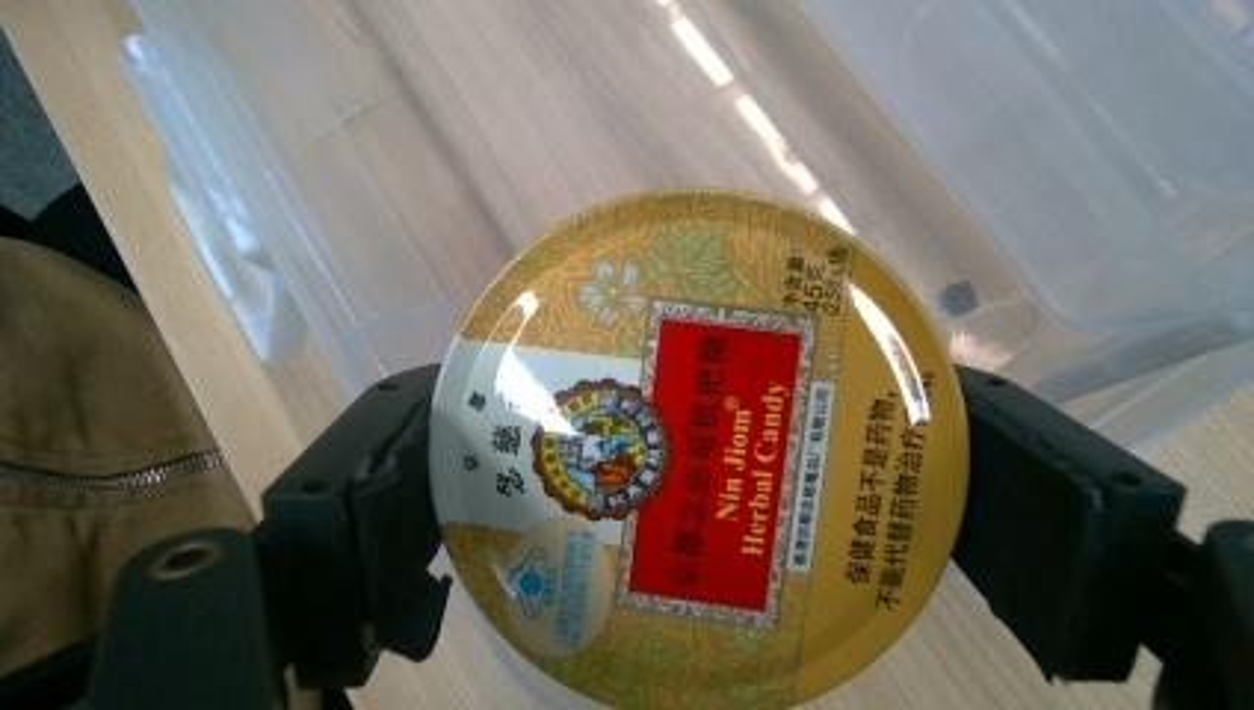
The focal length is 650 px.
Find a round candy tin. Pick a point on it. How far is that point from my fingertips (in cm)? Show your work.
Where the fingertips would meet: at (676, 392), depth: about 11.2 cm
Round candy tin: at (699, 424), depth: about 7.9 cm
Ahead = object depth - fingertip depth = 7.9 - 11.2 = -3.3 cm
Right of the fingertips: about 0.0 cm
Down from the fingertips: about 0.2 cm
Straight-line distance = sqrt(ahead^2 + right^2 + down^2) = sqrt((-3.3)^2 + 0.0^2 + 0.2^2) = 3.3 cm
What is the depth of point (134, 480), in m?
0.263
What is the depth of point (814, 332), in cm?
7.7
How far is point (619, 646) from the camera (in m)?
0.080
